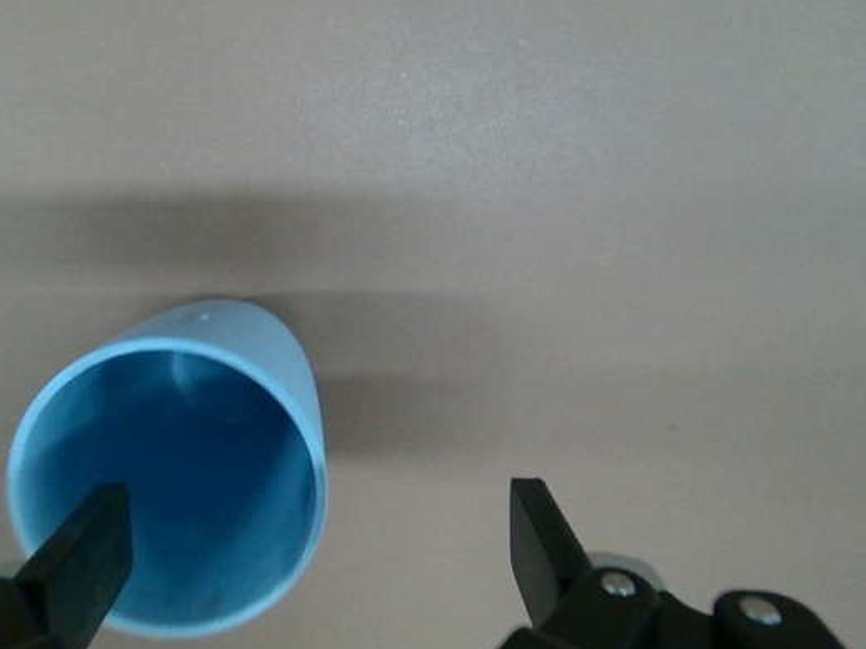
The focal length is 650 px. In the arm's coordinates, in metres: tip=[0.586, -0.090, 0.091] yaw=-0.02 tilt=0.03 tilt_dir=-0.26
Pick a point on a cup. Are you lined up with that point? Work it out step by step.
Cup: at (194, 412)
Where the gripper would land: (320, 492)
Gap right in the image ≈ -0.052 m
Gap up in the image ≈ -0.012 m, after correcting for the viewing angle (in raw pixels, the point is above the landing spot)
Image right, in the arm's axes = (cos(yaw), sin(yaw)) = (cos(-0.02), sin(-0.02)) = (1.000, -0.020)
Image up, in the arm's axes = (-sin(yaw), cos(yaw)) = (0.020, 1.000)
Move = gap right × image right + gap up × image up = -0.052 × (1.000, -0.020) + (-0.012) × (0.020, 1.000) = (-0.052, -0.011) m
New position = tip + move = (0.586, -0.090) + (-0.052, -0.011) = (0.534, -0.101) m
Length of the move = √((-0.052)² + (-0.011)²) = 0.053 m
Lined up (within 0.02 m)? 0.053 ≥ 0.02, so no
